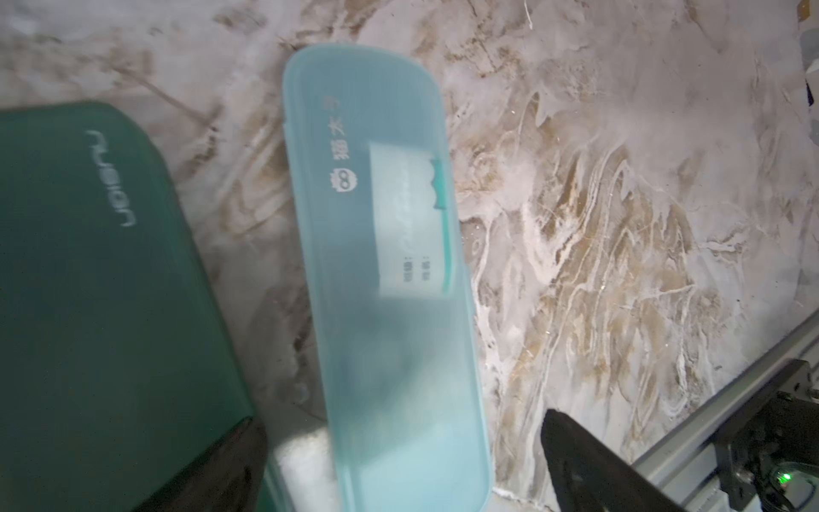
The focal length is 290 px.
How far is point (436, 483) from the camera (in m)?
0.132
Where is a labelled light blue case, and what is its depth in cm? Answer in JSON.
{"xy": [365, 129], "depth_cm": 12.1}
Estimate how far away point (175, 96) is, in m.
0.110
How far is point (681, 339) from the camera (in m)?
0.249
